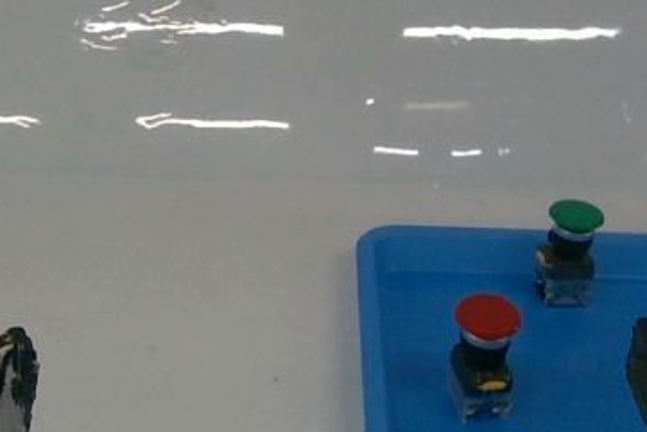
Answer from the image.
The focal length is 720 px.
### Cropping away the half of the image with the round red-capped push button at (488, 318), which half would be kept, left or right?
left

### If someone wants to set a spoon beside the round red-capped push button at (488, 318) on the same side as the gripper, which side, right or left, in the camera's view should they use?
left

